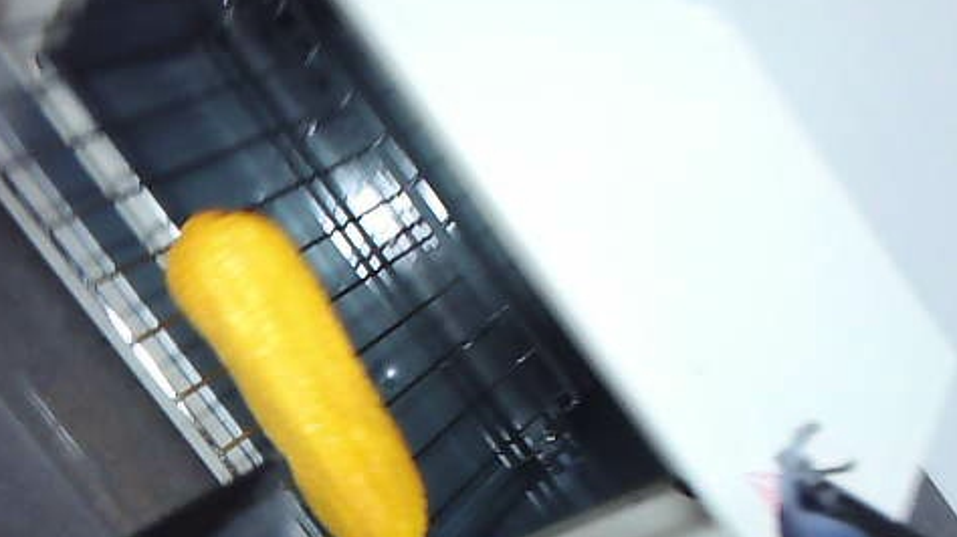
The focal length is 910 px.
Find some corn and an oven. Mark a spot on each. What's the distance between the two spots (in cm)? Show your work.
Corn: pixel (295, 384), depth ≈ 29.9 cm
Oven: pixel (687, 148), depth ≈ 33.3 cm
Gap across the image ≈ 15.8 cm
Depth gap = 33.3 - 29.9 = 3.4 cm
Distance = sqrt(gap across the image^2 + depth gap^2) = sqrt(15.8^2 + 3.4^2) = 16.2 cm
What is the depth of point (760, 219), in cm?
34.8
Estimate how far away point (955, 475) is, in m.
0.786
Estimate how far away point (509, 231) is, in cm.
25.6
